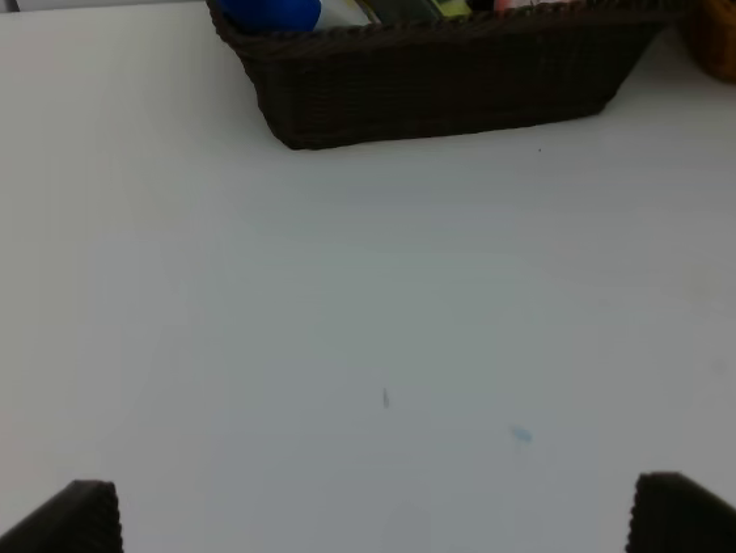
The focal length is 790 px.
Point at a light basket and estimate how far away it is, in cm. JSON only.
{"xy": [727, 29], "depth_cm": 55.9}
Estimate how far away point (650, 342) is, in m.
0.456
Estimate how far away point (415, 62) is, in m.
0.483
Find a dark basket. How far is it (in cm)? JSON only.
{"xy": [439, 88], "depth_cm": 50.7}
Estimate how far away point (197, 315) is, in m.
0.457
